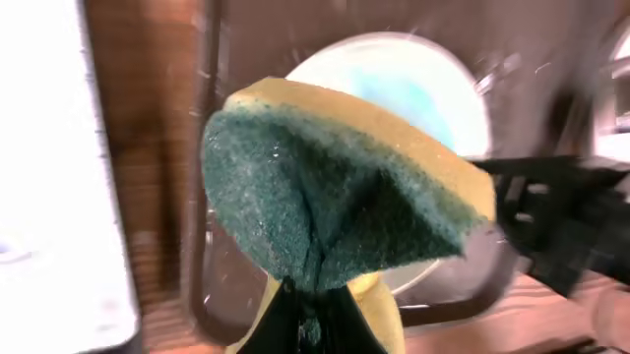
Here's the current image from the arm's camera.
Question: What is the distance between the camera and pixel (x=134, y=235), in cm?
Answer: 19.2 centimetres

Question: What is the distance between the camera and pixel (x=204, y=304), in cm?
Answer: 22.1 centimetres

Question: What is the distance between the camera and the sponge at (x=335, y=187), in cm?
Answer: 7.9 centimetres

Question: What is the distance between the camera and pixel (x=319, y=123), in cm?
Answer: 8.2 centimetres

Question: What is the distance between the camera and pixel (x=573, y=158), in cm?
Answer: 19.6 centimetres

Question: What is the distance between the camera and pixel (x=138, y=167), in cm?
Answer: 18.2 centimetres

